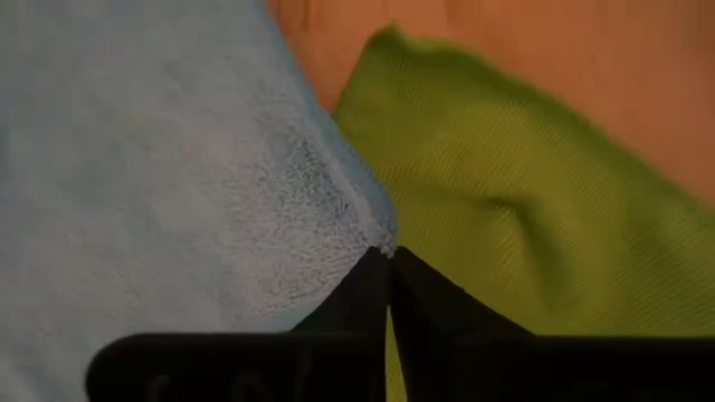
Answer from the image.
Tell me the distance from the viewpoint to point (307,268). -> around 0.15 meters
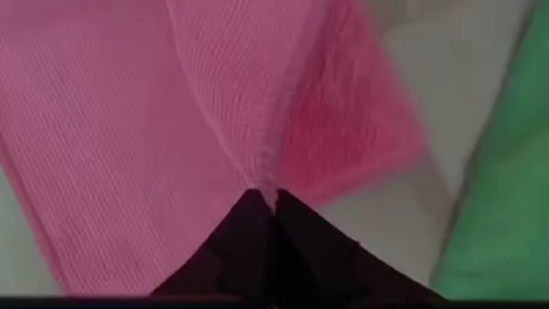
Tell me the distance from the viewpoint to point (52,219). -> around 0.18 meters
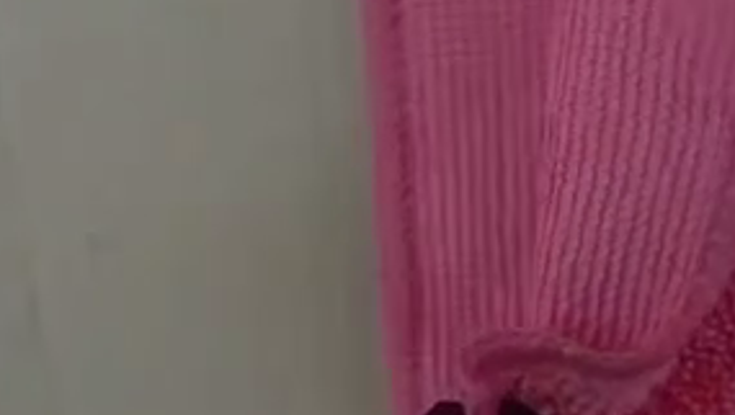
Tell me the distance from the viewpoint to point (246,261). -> around 0.12 meters
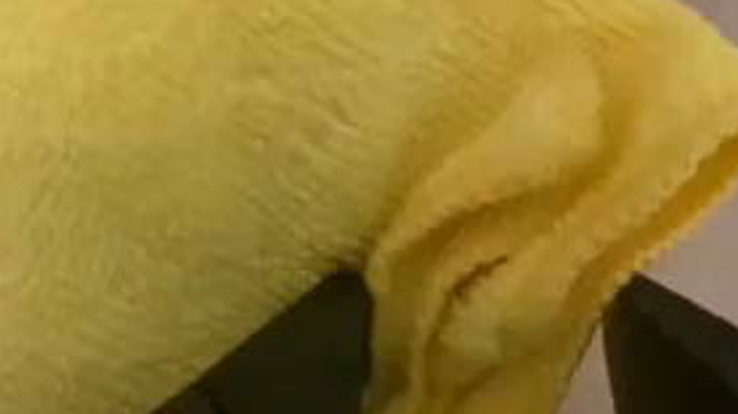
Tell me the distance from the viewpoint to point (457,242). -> around 0.10 meters
